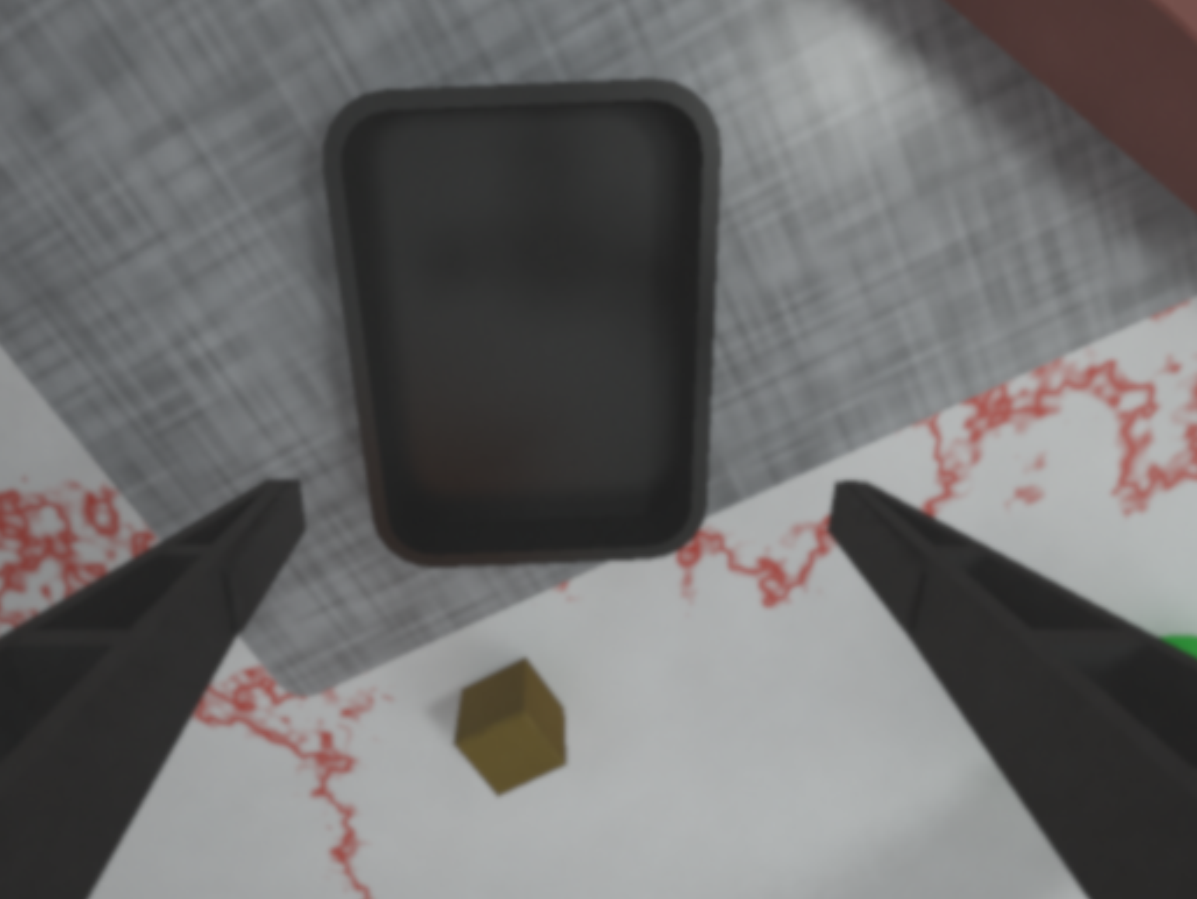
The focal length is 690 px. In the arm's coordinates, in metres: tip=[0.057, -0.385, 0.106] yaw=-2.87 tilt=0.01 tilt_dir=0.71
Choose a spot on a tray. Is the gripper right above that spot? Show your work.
Tray: pixel (529, 315)
Going straight down, the gripper lands at: (557, 345)
Gap right in the picture ≈ -0.010 m
Gap up in the picture ≈ 0.010 m
Picture right, in the arm's axes = (cos(yaw), sin(yaw)) = (cos(-2.87), sin(-2.87)) = (-0.963, -0.268)
Picture up, in the arm's axes = (-sin(yaw), cos(yaw)) = (0.268, -0.963)
Move = gap right · picture right + gap up · picture up = -0.010 · (-0.963, -0.268) + 0.010 · (0.268, -0.963) = (0.012, -0.007) m
Target = tip + move = (0.057, -0.385) + (0.012, -0.007) = (0.069, -0.392) m
Length of the move = √(0.012² + (-0.007)²) = 0.014 m
Lined up (within 0.02 m)? 0.014 < 0.02, so yes
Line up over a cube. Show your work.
Cube: pixel (511, 727)
Going straight down, the gripper lands at: (557, 345)
Gap right in the picture ≈ -0.016 m
Gap up in the picture ≈ -0.144 m
Picture right, in the arm's axes = (cos(yaw), sin(yaw)) = (cos(-2.87), sin(-2.87)) = (-0.963, -0.268)
Picture up, in the arm's axes = (-sin(yaw), cos(yaw)) = (0.268, -0.963)
Move = gap right · picture right + gap up · picture up = -0.016 · (-0.963, -0.268) + (-0.144) · (0.268, -0.963) = (-0.023, 0.143) m
Target = tip + move = (0.057, -0.385) + (-0.023, 0.143) = (0.034, -0.242) m
Length of the move = √((-0.023)² + 0.143²) = 0.145 m
Lined up before moving (within 0.02 m)? 0.145 ≥ 0.02, so no
